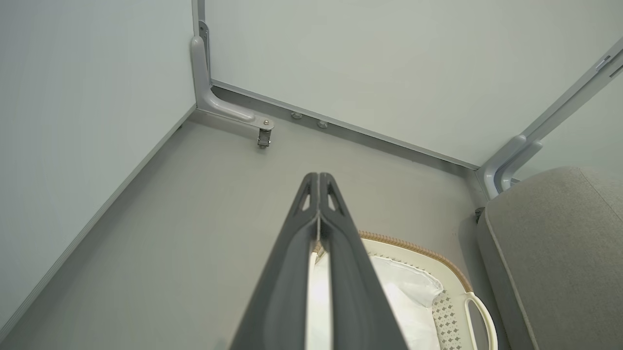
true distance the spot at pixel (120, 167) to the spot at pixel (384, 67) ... 62.5 centimetres
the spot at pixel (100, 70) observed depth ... 30.8 centimetres
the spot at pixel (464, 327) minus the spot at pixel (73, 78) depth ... 10.9 centimetres
